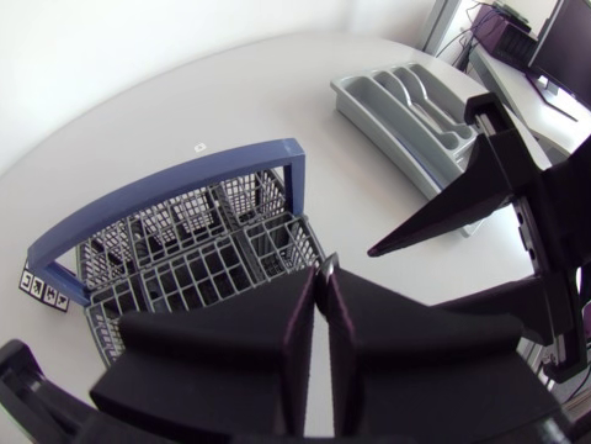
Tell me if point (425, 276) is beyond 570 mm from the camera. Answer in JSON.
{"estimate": false}
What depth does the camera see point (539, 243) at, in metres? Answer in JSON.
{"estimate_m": 0.093}
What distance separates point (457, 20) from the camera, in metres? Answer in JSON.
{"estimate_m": 0.885}
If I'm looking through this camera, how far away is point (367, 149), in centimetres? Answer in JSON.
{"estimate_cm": 46.2}
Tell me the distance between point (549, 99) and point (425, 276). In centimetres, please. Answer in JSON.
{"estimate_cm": 119.1}
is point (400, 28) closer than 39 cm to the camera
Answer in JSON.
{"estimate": false}
